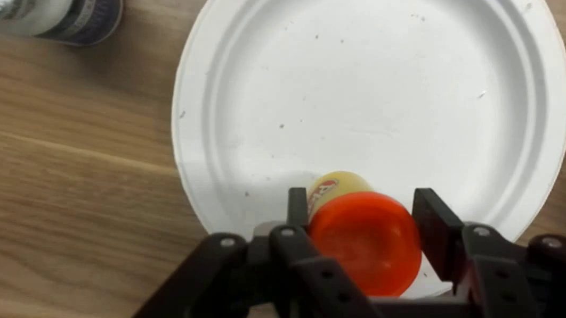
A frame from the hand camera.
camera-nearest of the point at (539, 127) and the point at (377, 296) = point at (377, 296)
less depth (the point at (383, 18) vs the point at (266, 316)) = point at (383, 18)
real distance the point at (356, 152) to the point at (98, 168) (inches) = 6.0
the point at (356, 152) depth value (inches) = 9.2
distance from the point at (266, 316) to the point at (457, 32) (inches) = 8.2
